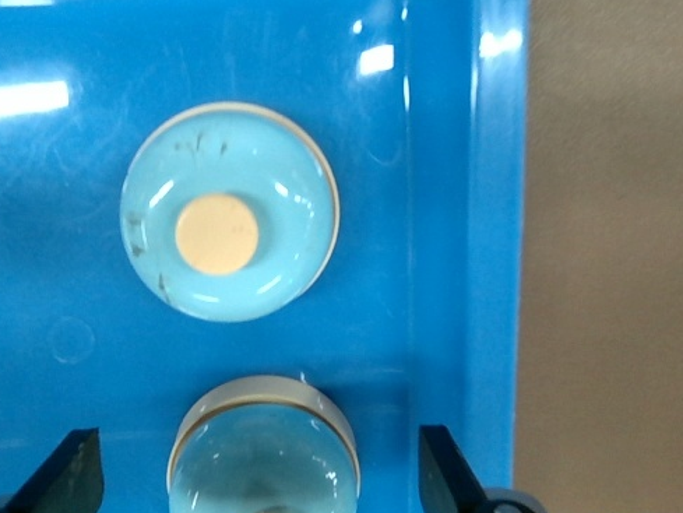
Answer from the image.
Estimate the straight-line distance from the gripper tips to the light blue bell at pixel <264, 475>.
About 1.5 centimeters.

